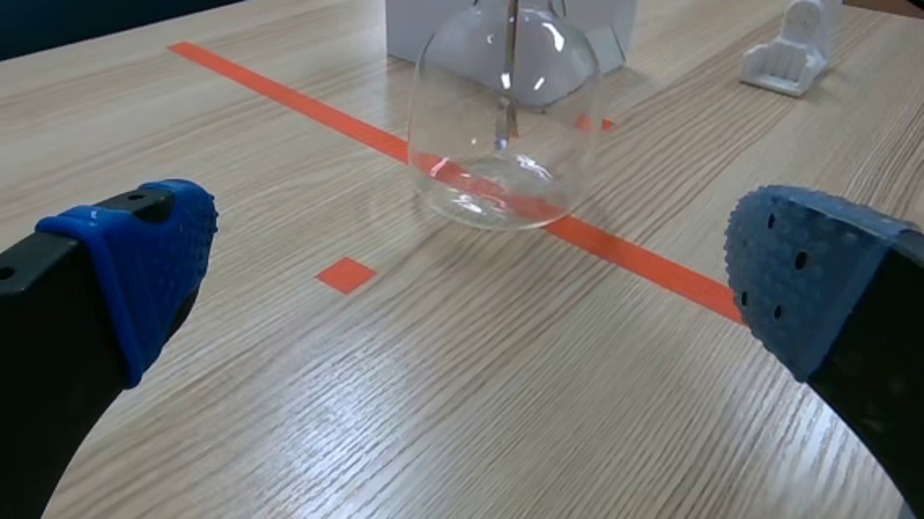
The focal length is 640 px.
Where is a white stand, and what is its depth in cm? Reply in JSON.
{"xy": [784, 67], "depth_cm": 46.3}
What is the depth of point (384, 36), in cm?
54.8
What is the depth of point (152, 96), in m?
0.441
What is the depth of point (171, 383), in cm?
23.1
